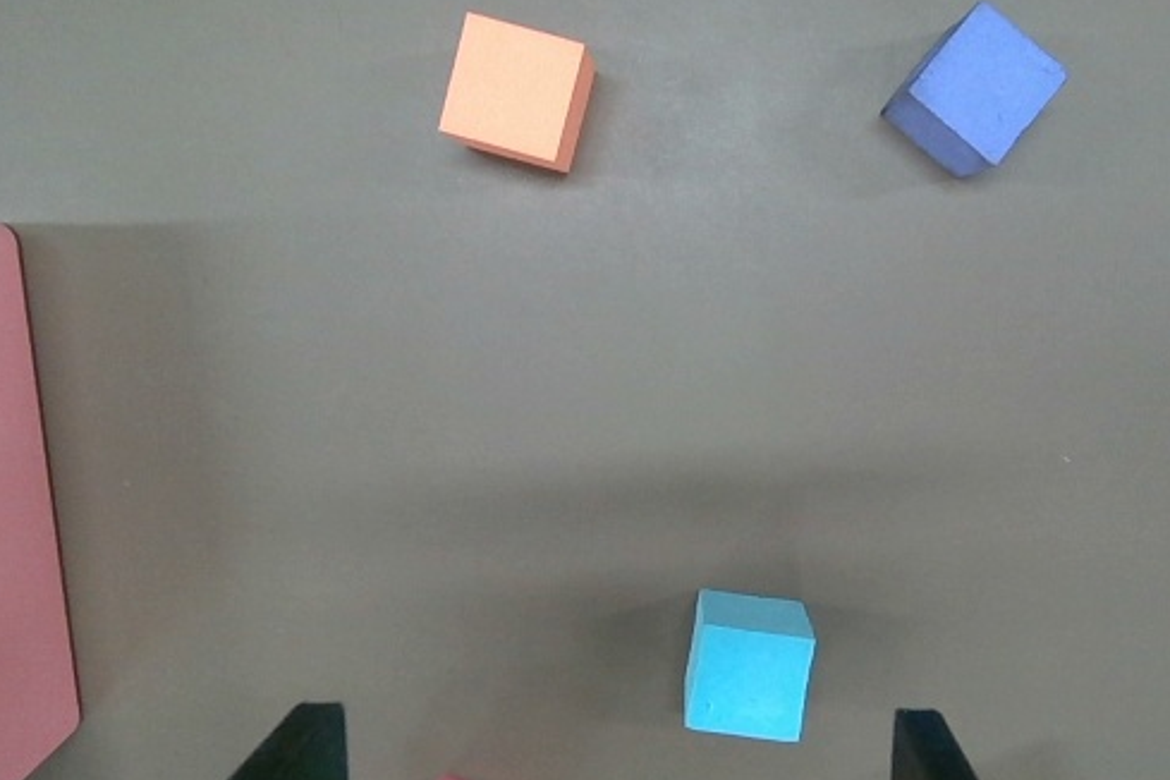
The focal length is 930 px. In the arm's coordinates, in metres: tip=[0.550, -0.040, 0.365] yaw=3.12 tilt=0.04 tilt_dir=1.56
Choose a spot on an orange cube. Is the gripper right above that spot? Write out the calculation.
Orange cube: at (518, 94)
Where the gripper would land: (664, 404)
Offset right in the picture ≈ -0.066 m
Offset up in the picture ≈ 0.164 m
Picture right, in the arm's axes = (cos(yaw), sin(yaw)) = (cos(3.12), sin(3.12)) = (-1.000, 0.022)
Picture up, in the arm's axes = (-sin(yaw), cos(yaw)) = (-0.022, -1.000)
Move = offset right · picture right + offset up · picture up = -0.066 · (-1.000, 0.022) + 0.164 · (-0.022, -1.000) = (0.062, -0.165) m
New position = tip + move = (0.550, -0.040) + (0.062, -0.165) = (0.612, -0.205) m
Distance to move = √(0.062² + (-0.165)²) = 0.176 m
Lined up (within 0.02 m)? 0.176 ≥ 0.02, so no
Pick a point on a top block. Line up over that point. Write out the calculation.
Top block: at (979, 87)
Where the gripper would land: (664, 404)
Offset right in the picture ≈ 0.161 m
Offset up in the picture ≈ 0.163 m
Picture right, in the arm's axes = (cos(yaw), sin(yaw)) = (cos(3.12), sin(3.12)) = (-1.000, 0.022)
Picture up, in the arm's axes = (-sin(yaw), cos(yaw)) = (-0.022, -1.000)
Move = offset right · picture right + offset up · picture up = 0.161 · (-1.000, 0.022) + 0.163 · (-0.022, -1.000) = (-0.165, -0.159) m
New position = tip + move = (0.550, -0.040) + (-0.165, -0.159) = (0.385, -0.199) m
Distance to move = √((-0.165)² + (-0.159)²) = 0.229 m
Lined up before the move (within 0.02 m)? 0.229 ≥ 0.02, so no
